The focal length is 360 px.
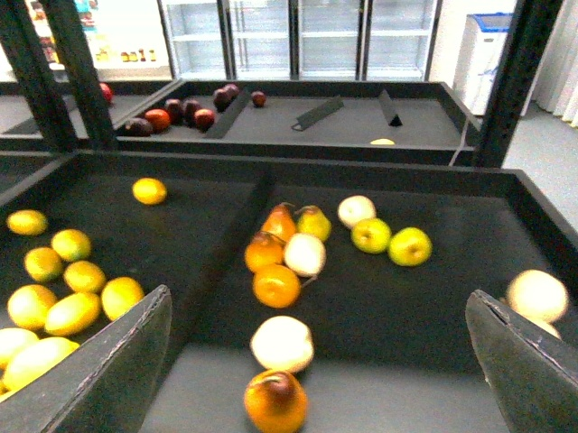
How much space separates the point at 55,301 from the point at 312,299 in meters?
0.451

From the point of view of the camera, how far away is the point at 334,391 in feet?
1.598

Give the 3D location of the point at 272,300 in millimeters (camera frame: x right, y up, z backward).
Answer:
(-28, -135, -607)

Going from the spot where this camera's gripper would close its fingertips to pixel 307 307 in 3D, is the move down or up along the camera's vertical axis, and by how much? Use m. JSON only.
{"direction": "down", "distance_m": 0.129}

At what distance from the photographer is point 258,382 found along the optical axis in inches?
16.99

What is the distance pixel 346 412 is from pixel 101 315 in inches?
16.80

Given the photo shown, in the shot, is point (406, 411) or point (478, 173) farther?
point (478, 173)

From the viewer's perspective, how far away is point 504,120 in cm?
84.8

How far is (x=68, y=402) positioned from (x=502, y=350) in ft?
0.298

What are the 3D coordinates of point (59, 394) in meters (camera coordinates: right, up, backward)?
(-0.040, -0.030, -0.062)

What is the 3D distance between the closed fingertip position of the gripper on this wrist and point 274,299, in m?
0.518

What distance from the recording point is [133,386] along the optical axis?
0.260 ft

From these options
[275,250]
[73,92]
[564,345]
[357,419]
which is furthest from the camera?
[73,92]

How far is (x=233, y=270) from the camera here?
2.391ft

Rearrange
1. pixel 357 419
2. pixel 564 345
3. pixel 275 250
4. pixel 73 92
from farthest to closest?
pixel 73 92 > pixel 275 250 > pixel 357 419 > pixel 564 345

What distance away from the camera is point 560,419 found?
6.9cm

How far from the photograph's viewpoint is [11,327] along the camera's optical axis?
60.2cm

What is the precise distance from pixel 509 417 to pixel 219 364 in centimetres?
51.0

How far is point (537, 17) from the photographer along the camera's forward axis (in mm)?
703

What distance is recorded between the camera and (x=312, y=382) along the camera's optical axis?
50.2 cm

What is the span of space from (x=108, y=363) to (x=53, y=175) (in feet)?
3.449

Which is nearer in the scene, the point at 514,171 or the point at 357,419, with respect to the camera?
the point at 357,419

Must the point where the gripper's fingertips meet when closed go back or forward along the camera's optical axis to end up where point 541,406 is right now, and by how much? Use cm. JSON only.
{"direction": "back", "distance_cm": 2.7}

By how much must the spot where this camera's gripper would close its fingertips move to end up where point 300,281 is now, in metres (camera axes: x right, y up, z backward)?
(0.013, -0.093, -0.580)

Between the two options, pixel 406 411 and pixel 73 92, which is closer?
pixel 406 411

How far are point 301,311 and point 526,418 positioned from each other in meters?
0.557

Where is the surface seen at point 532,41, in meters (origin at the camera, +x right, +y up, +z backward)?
(0.503, 0.370, -0.736)
